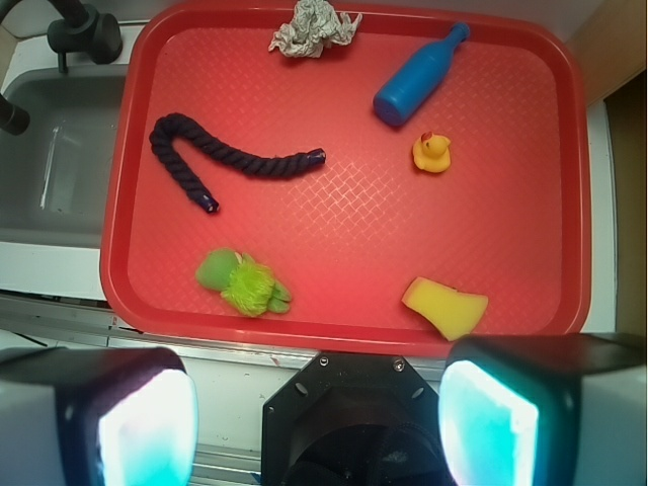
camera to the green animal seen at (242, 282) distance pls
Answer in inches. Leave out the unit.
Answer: 10.1
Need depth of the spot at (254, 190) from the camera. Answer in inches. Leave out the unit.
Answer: 11.4
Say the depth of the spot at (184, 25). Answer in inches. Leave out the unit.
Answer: 12.0
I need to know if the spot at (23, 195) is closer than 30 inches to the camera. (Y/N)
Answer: Y
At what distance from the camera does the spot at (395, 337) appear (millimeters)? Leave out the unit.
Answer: 267
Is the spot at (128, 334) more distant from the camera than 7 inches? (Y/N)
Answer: Y
